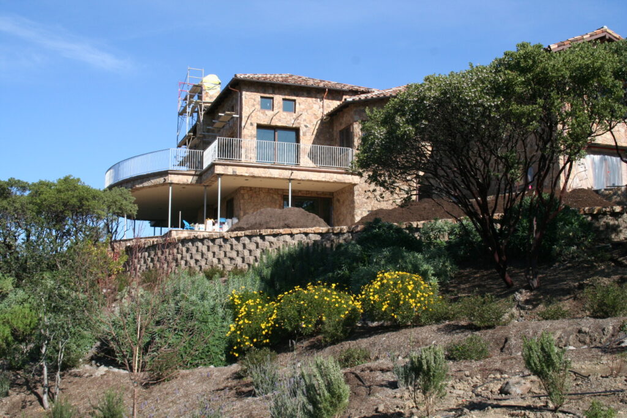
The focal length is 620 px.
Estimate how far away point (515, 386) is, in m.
7.16
